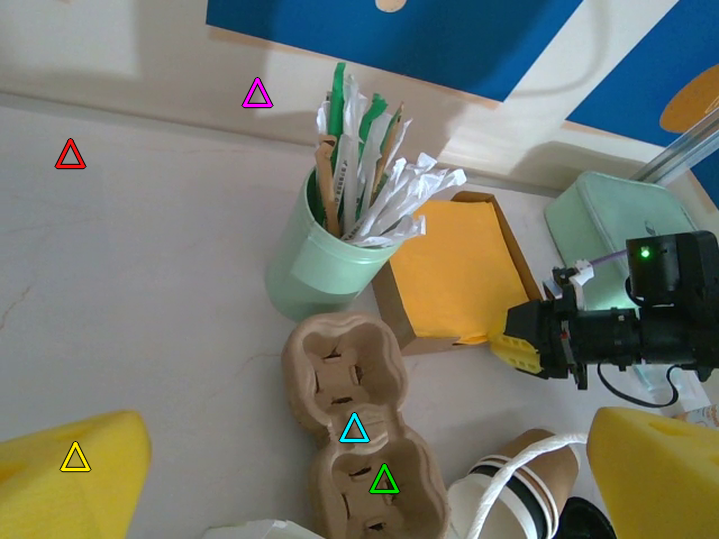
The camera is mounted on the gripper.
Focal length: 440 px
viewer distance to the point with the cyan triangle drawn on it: 36.5 cm
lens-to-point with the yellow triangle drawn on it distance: 7.3 cm
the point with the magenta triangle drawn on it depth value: 57.0 cm
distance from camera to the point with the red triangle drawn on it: 48.7 cm
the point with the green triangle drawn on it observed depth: 39.4 cm
